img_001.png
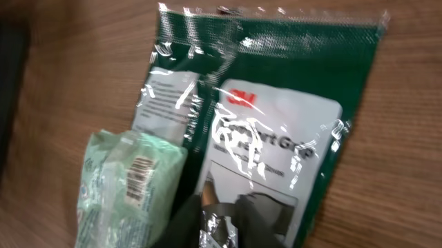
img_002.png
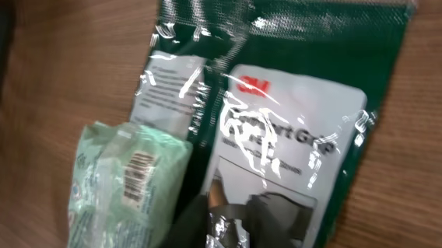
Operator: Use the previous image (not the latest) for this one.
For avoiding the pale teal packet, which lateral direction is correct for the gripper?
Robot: right
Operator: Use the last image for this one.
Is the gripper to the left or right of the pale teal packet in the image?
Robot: right
